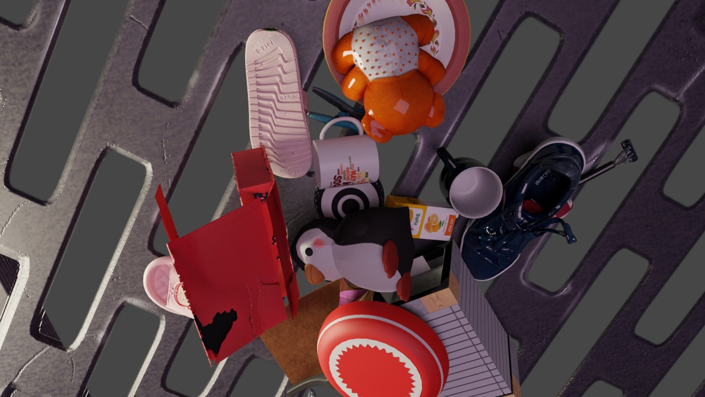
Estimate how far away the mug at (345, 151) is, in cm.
77.5
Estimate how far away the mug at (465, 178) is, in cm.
82.0
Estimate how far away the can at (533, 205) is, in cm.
84.7
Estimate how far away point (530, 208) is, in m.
0.737
